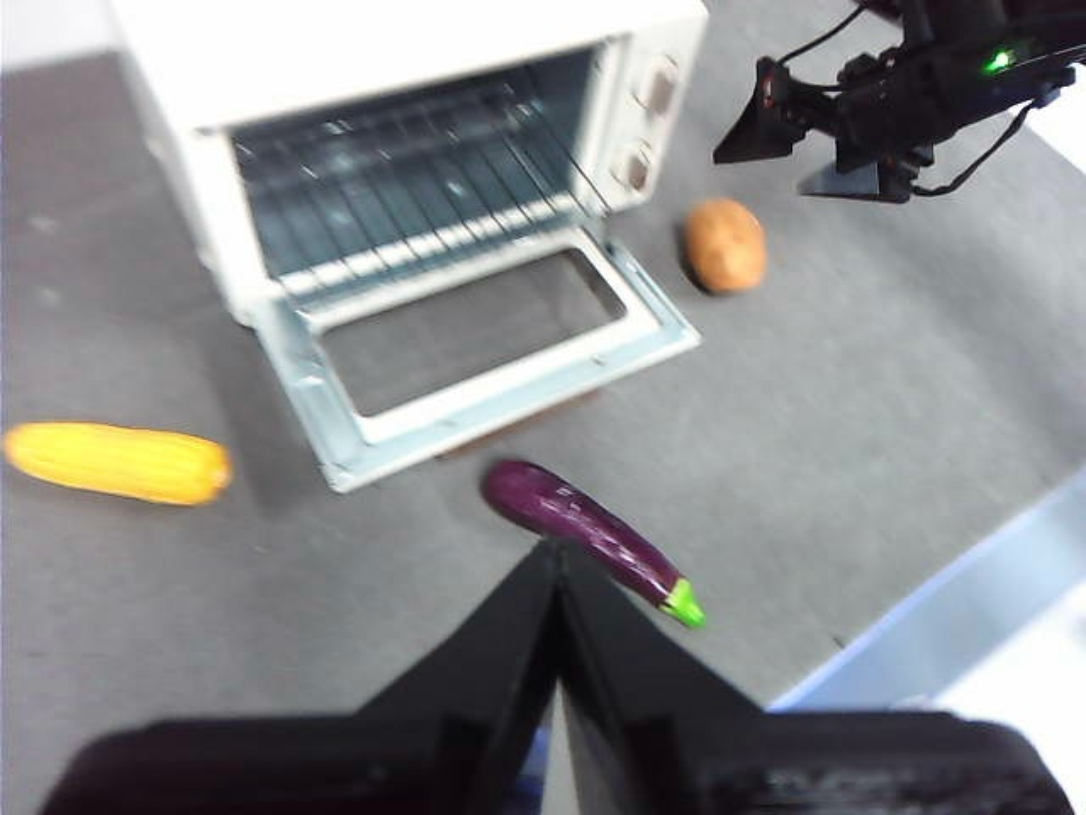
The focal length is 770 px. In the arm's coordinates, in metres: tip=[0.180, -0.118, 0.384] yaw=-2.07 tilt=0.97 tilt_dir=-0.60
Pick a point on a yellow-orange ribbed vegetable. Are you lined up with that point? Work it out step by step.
Yellow-orange ribbed vegetable: at (114, 464)
Where the gripper would land if lowered straight down: below the picture
Error right in the picture ~ -0.231 m
Error up in the picture ~ 0.203 m
Picture right, in the arm's axes = (cos(yaw), sin(yaw)) = (cos(-2.07), sin(-2.07)) = (-0.479, -0.878)
Picture up, in the arm's axes = (-sin(yaw), cos(yaw)) = (0.878, -0.479)
Move = error right * picture right + error up * picture up = -0.231 * (-0.479, -0.878) + 0.203 * (0.878, -0.479) = (0.289, 0.106) m
Goal = tip + move = (0.180, -0.118) + (0.289, 0.106) = (0.469, -0.012) m
Distance to move = sqrt(0.289**2 + 0.106**2) = 0.308 m
Lined up (within 0.02 m)? 0.308 >= 0.02, so no
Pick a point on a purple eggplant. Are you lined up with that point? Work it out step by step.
Purple eggplant: at (586, 532)
Where the gripper would land if lowered straight down: below the picture
Error right in the picture ~ 0.064 m
Error up in the picture ~ 0.173 m
Picture right, in the arm's axes = (cos(yaw), sin(yaw)) = (cos(-2.07), sin(-2.07)) = (-0.479, -0.878)
Picture up, in the arm's axes = (-sin(yaw), cos(yaw)) = (0.878, -0.479)
Move = error right * picture right + error up * picture up = 0.064 * (-0.479, -0.878) + 0.173 * (0.878, -0.479) = (0.121, -0.139) m
Goal = tip + move = (0.180, -0.118) + (0.121, -0.139) = (0.301, -0.257) m
Distance to move = sqrt(0.121**2 + (-0.139)**2) = 0.184 m
Lined up (within 0.02 m)? 0.184 >= 0.02, so no
